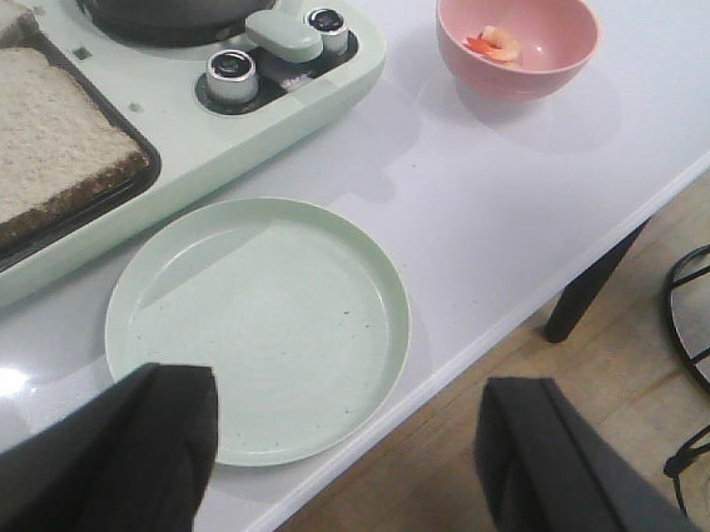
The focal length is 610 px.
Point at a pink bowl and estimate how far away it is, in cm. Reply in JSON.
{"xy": [556, 31], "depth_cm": 54.0}
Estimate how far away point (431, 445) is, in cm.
116.5
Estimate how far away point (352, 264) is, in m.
0.423
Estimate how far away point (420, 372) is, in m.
0.390
